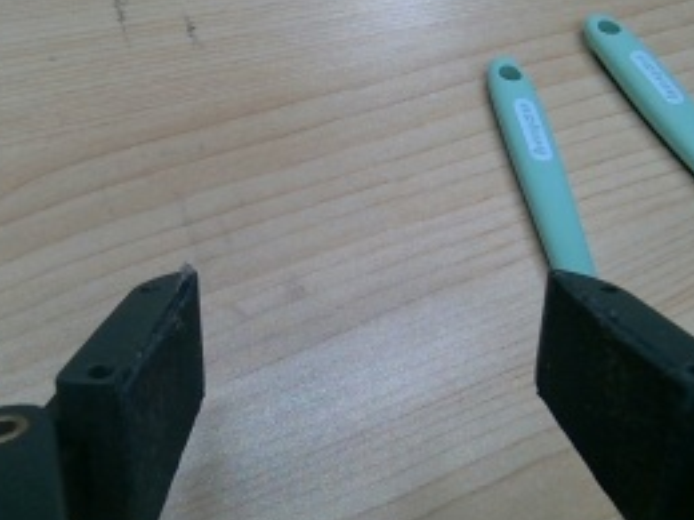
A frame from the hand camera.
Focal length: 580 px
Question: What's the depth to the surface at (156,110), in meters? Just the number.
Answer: 0.174

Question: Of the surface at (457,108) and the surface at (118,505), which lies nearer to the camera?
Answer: surface at (118,505)

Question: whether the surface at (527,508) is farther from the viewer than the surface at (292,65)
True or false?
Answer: false

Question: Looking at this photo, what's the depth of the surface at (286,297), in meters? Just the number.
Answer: 0.151

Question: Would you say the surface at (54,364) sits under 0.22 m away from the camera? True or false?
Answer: true

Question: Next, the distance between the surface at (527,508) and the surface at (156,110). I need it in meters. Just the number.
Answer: 0.149

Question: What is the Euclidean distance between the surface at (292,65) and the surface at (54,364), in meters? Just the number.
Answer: 0.117

